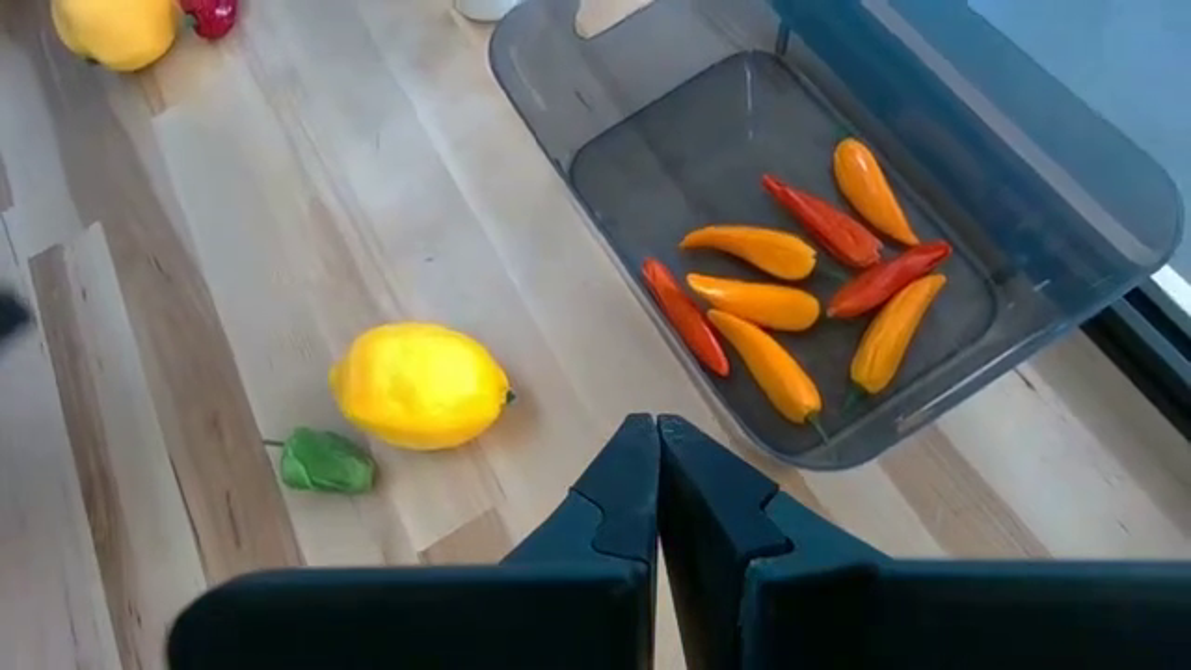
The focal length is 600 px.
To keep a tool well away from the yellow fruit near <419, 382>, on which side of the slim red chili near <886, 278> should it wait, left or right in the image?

right

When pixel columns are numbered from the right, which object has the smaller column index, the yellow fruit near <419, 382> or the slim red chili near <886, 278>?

the slim red chili

